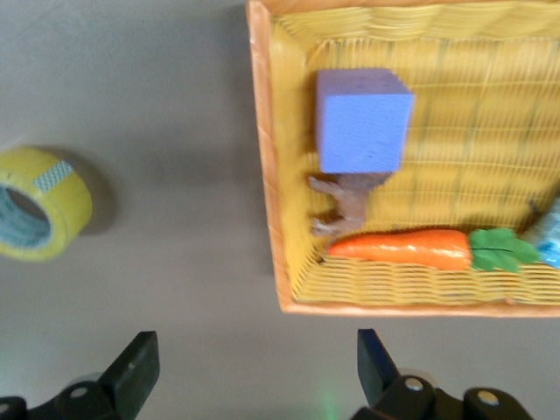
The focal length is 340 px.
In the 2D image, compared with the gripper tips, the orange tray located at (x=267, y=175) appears higher.
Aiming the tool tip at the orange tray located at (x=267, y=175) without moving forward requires 0.1 centimeters to the right and 7.6 centimeters up.
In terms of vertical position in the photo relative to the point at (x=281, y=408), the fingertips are further up.
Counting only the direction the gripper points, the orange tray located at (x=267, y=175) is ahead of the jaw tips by 10.7 centimeters.
